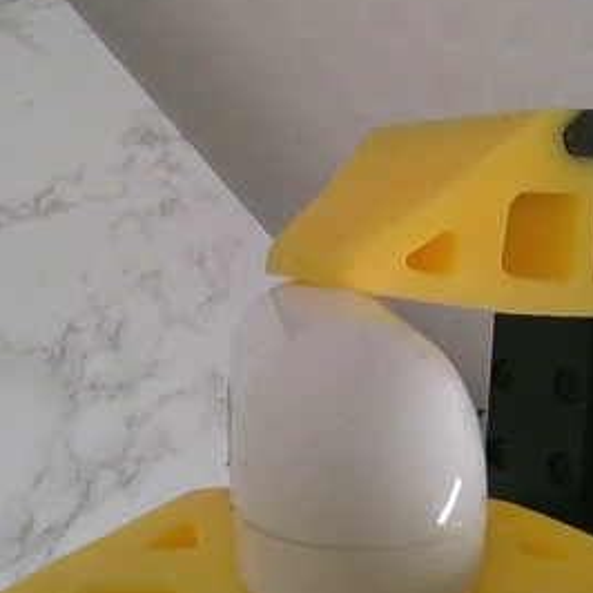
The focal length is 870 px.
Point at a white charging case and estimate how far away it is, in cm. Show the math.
Pixel: (355, 511)
Opposite edges: (237, 552), (482, 552)
Apparent span = 482 - 237 = 245 px
Actual span ~ 1.9 cm
Depth = focal length * actual span / apparent span = 870 * 1.9 / 245 = 6.7 cm
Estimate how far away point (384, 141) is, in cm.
11.5
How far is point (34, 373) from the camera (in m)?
0.455
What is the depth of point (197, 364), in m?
0.543
